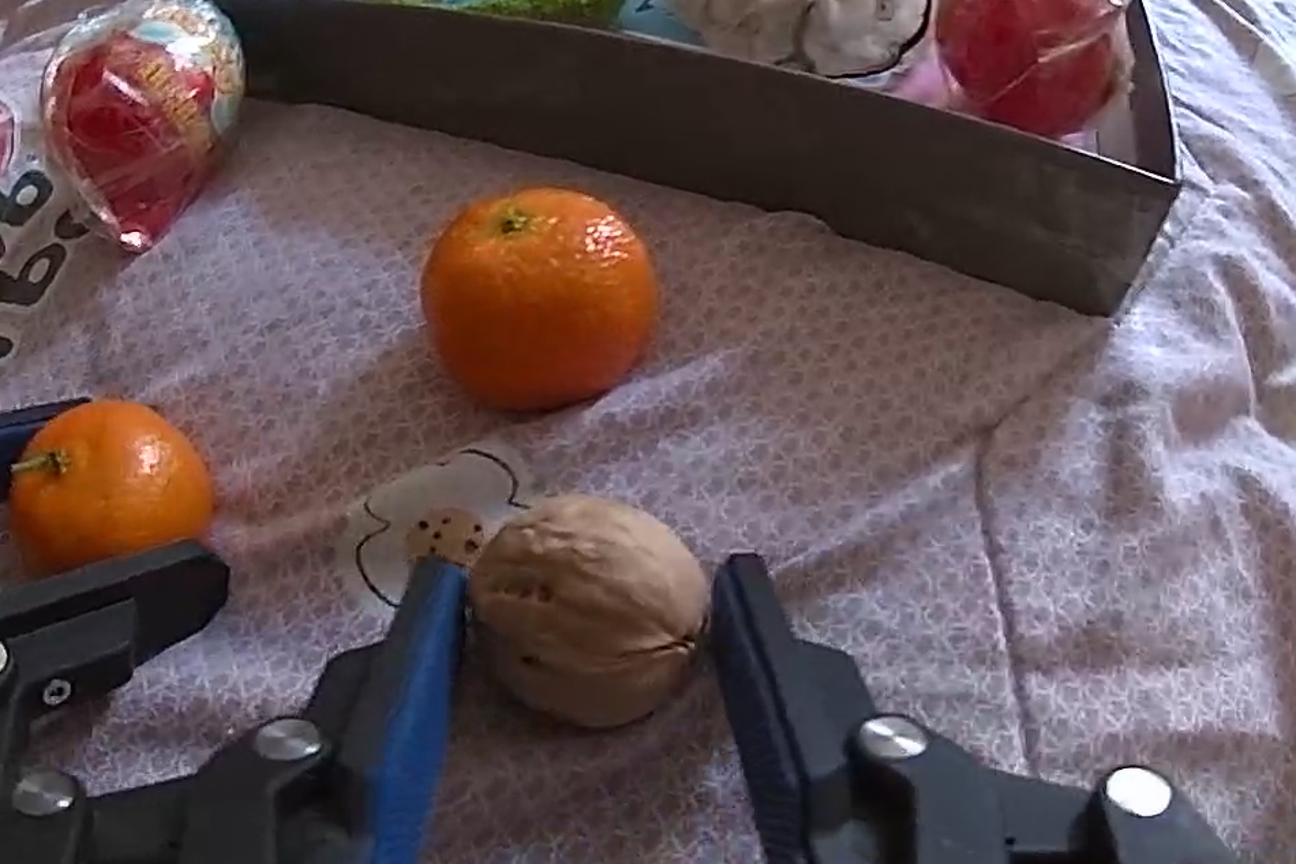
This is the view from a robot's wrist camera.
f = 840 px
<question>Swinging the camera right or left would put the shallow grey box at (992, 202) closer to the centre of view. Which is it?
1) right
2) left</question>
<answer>1</answer>
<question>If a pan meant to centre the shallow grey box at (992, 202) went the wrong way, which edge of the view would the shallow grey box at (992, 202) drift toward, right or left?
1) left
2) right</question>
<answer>2</answer>
